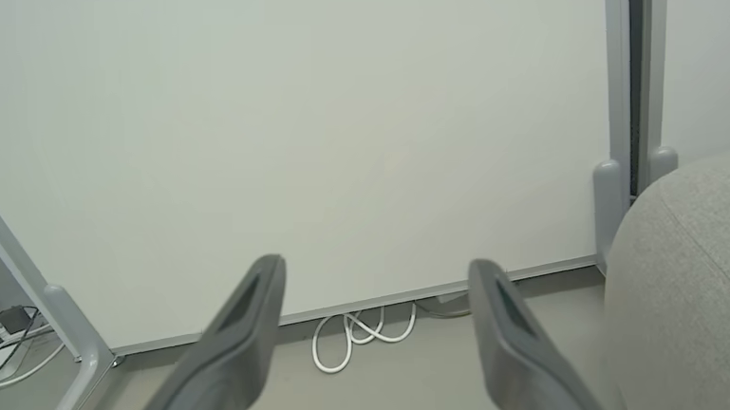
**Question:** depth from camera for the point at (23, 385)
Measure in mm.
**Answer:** 1010mm

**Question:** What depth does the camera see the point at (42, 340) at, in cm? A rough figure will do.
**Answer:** 116cm

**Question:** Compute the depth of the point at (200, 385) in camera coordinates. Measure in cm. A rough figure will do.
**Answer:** 7cm

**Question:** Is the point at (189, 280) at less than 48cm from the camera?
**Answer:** no

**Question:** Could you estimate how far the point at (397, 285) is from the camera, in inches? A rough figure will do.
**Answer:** 31in

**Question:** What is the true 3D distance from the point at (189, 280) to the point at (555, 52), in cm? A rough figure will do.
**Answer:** 67cm

